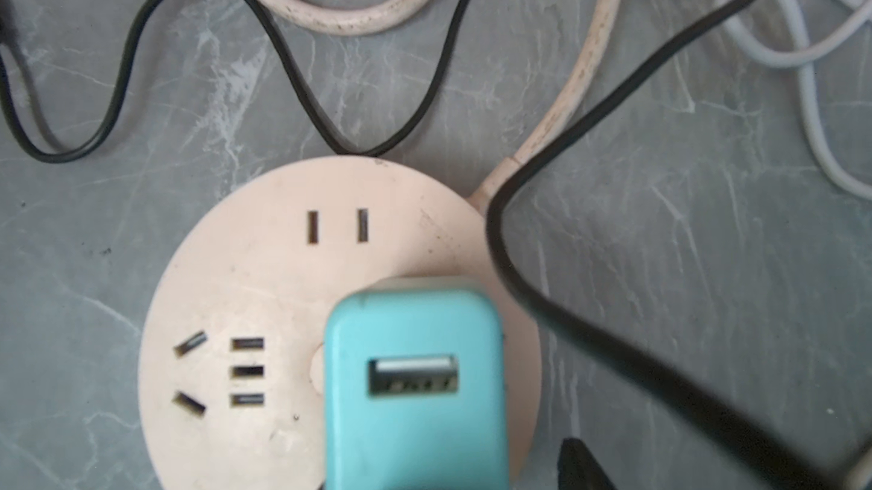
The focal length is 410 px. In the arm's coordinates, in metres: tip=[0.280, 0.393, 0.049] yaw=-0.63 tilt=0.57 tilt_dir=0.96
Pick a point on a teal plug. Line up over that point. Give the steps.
Teal plug: pixel (413, 343)
Going straight down, the gripper lands at: (462, 409)
Offset right in the picture ≈ -0.006 m
Offset up in the picture ≈ 0.032 m
Picture right, in the arm's axes = (cos(yaw), sin(yaw)) = (cos(-0.63), sin(-0.63)) = (0.808, -0.589)
Picture up, in the arm's axes = (-sin(yaw), cos(yaw)) = (0.589, 0.808)
Move = offset right × picture right + offset up × picture up = -0.006 × (0.808, -0.589) + 0.032 × (0.589, 0.808) = (0.014, 0.029) m
Target = tip + move = (0.280, 0.393) + (0.014, 0.029) = (0.294, 0.422) m
Length of the move = √(0.014² + 0.029²) = 0.032 m
Lined up to begin with (within 0.02 m)? 0.032 ≥ 0.02, so no
